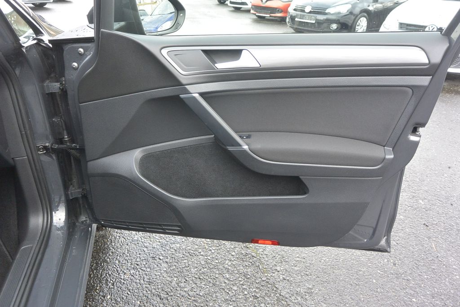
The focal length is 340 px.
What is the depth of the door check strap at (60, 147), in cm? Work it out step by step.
Opposite edges: (37, 148), (83, 146)
Real size ≈ 15.3 cm
Size in pixels = √((83 − 37)² + (148 − 146)²) = 46 px
Distance = focal length × real size / size in pixels = 340 × 15.3 / 46 = 113.1 cm
